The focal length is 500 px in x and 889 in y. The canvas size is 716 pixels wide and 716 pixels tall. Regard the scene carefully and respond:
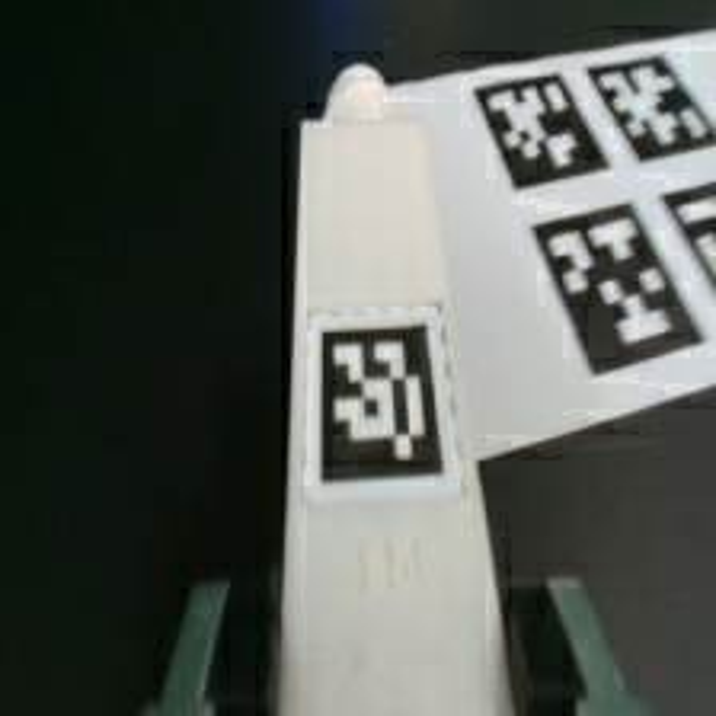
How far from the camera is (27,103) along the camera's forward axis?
0.24 m

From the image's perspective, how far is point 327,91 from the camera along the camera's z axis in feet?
0.81

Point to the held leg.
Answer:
(375, 225)

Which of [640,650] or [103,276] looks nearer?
[640,650]

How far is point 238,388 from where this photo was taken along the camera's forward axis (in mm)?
171

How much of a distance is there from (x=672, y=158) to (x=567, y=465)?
0.13 metres

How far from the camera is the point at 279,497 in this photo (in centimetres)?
15.5

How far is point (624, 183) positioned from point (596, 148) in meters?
0.02

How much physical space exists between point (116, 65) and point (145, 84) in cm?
2.0

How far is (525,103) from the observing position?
9.76 inches

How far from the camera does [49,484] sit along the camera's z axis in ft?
0.51

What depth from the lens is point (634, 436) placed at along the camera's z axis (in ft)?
0.55

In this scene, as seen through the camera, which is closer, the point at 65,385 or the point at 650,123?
the point at 65,385

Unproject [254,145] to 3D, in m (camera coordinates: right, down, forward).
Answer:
(-0.049, -0.053, 0.229)

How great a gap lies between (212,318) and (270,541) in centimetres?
5.9

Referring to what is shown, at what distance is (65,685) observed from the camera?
0.13m

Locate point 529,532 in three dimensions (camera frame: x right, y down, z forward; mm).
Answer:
(50, 30, 152)

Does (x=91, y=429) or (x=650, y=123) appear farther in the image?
(x=650, y=123)
